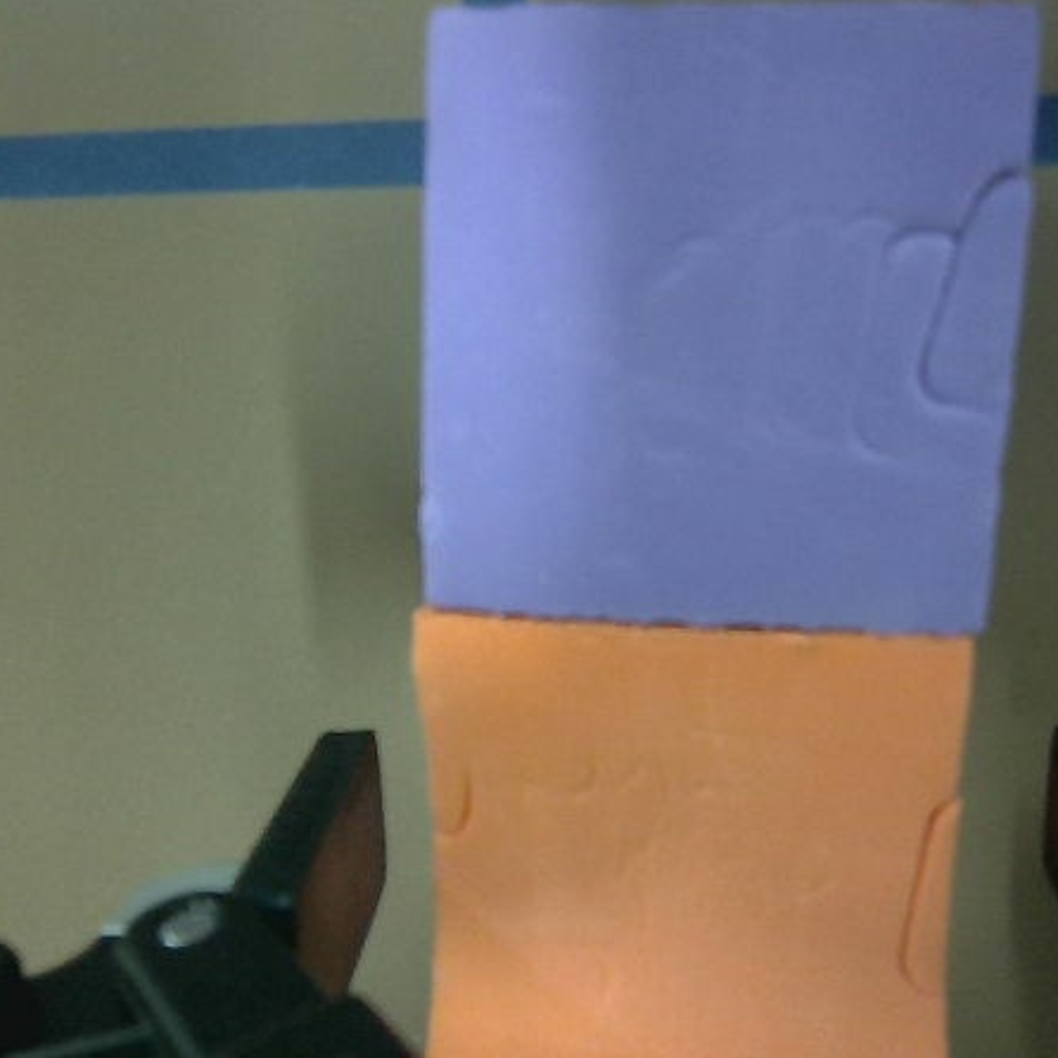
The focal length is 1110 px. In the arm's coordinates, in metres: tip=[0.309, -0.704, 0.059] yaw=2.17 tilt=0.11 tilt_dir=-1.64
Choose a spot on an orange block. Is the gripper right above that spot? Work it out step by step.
Orange block: at (696, 826)
Where the gripper would land: (713, 754)
Error right in the picture ≈ 0.000 m
Error up in the picture ≈ 0.009 m (as if seen from straight overhead; perspective puts the point's pixel below the landing spot)
Picture right, in the arm's axes = (cos(yaw), sin(yaw)) = (cos(2.17), sin(2.17)) = (-0.564, 0.826)
Picture up, in the arm's axes = (-sin(yaw), cos(yaw)) = (-0.826, -0.564)
Move = error right · picture right + error up · picture up = 0.000 · (-0.564, 0.826) + 0.009 · (-0.826, -0.564) = (-0.007, -0.005) m
Goal = tip + move = (0.309, -0.704) + (-0.007, -0.005) = (0.302, -0.709) m
Distance to move = √((-0.007)² + (-0.005)²) = 0.009 m
Lined up (within 0.02 m)? 0.009 < 0.02, so yes
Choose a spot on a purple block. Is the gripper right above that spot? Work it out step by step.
Purple block: at (727, 228)
Where the gripper would land: (713, 754)
Error right in the picture ≈ 0.003 m
Error up in the picture ≈ 0.070 m
Picture right, in the arm's axes = (cos(yaw), sin(yaw)) = (cos(2.17), sin(2.17)) = (-0.564, 0.826)
Picture up, in the arm's axes = (-sin(yaw), cos(yaw)) = (-0.826, -0.564)
Move = error right · picture right + error up · picture up = 0.003 · (-0.564, 0.826) + 0.070 · (-0.826, -0.564) = (-0.060, -0.037) m
Goal = tip + move = (0.309, -0.704) + (-0.060, -0.037) = (0.249, -0.741) m
Distance to move = √((-0.060)² + (-0.037)²) = 0.070 m
Lined up (within 0.02 m)? 0.070 ≥ 0.02, so no
